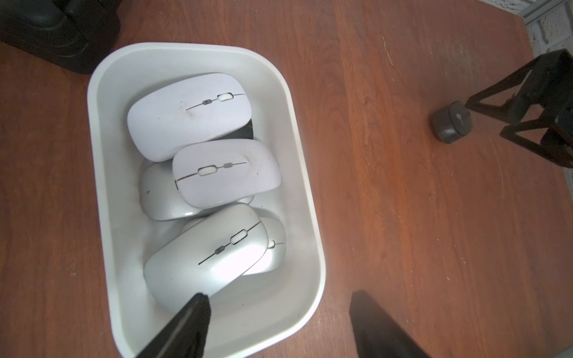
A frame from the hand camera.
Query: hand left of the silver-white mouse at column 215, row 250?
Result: Nope.
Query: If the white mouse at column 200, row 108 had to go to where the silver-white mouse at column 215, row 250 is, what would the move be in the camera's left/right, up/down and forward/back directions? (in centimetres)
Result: Right: 1.7 centimetres; down: 11.8 centimetres; back: 0.9 centimetres.
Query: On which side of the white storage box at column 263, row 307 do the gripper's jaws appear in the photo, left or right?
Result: Right.
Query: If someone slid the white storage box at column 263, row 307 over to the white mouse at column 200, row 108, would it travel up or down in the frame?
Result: Up.
